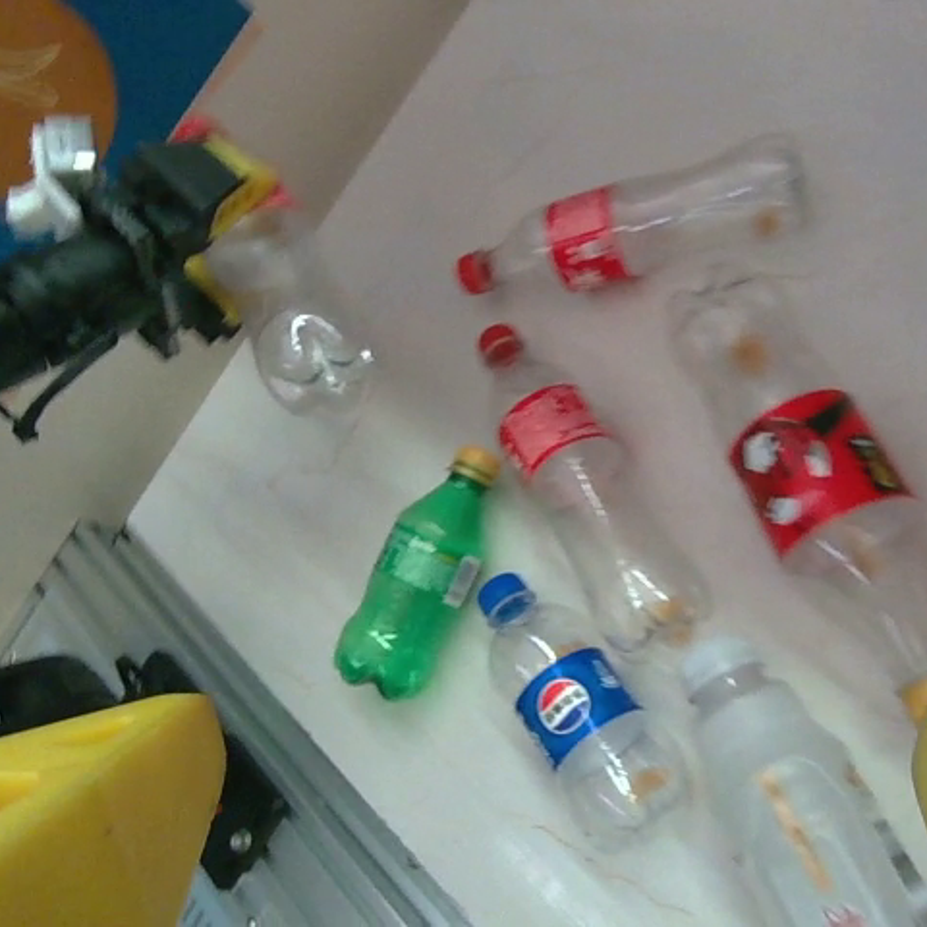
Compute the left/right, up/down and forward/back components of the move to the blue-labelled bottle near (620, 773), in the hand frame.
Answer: For the tool tip to get to the blue-labelled bottle near (620, 773), move it 0.026 metres right, 0.218 metres down and 0.184 metres forward.
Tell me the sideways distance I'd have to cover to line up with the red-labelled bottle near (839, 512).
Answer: The lateral shift required before the jaws line up with the red-labelled bottle near (839, 512) is 0.121 metres right.
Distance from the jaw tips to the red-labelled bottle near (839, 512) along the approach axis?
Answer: In the pointing direction, the distance still to close between the jaws and the red-labelled bottle near (839, 512) is 0.222 metres.
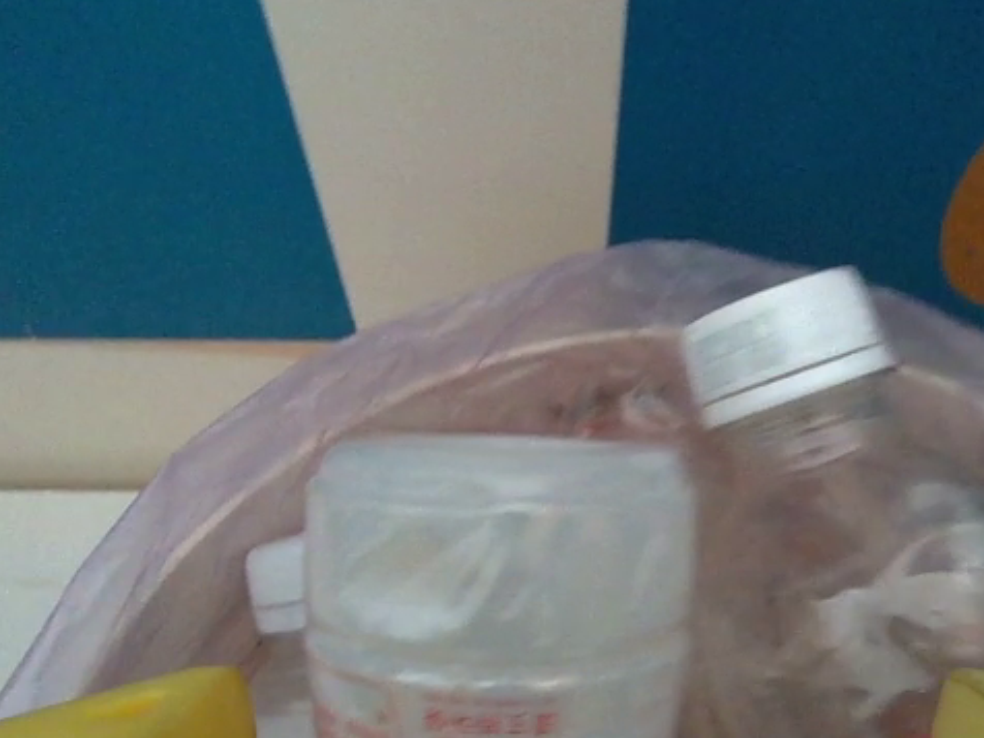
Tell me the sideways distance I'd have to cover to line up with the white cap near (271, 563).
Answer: The lateral shift required before the jaws line up with the white cap near (271, 563) is 0.070 metres left.
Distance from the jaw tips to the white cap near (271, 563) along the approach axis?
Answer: In the pointing direction, the distance still to close between the jaws and the white cap near (271, 563) is 0.074 metres.
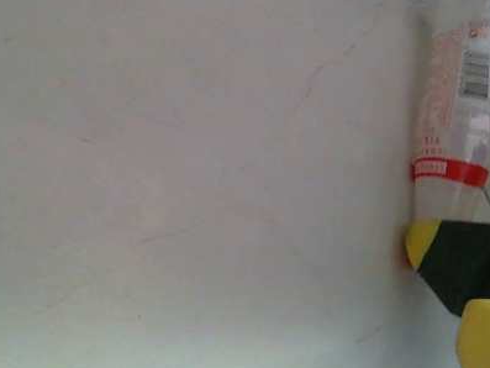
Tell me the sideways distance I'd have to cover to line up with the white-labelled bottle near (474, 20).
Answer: The lateral shift required before the jaws line up with the white-labelled bottle is 0.186 metres right.
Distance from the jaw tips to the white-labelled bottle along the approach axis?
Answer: In the pointing direction, the distance still to close between the jaws and the white-labelled bottle is 0.276 metres.
